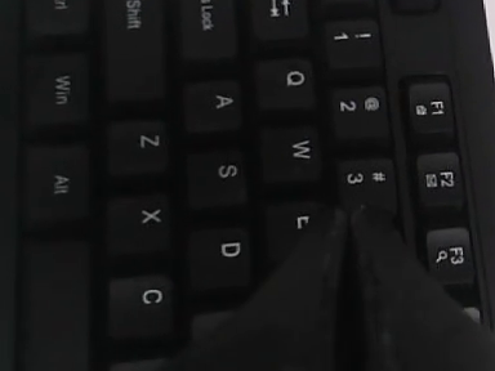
(1) How far left or right should I steer the arm to line up with the keyboard near [83, 108], in millimetres? Number only. Count right as positive.
Solution: -66
(2) How far do you have to raise or lower the gripper, in its own frame, to point straight at the keyboard near [83, 108], in millimetres? Number only. Positive means up.
Solution: 17
(3) Looking down the gripper's axis, how far ahead of the tips is the keyboard near [83, 108], in millimetres? Number only.
Solution: 51
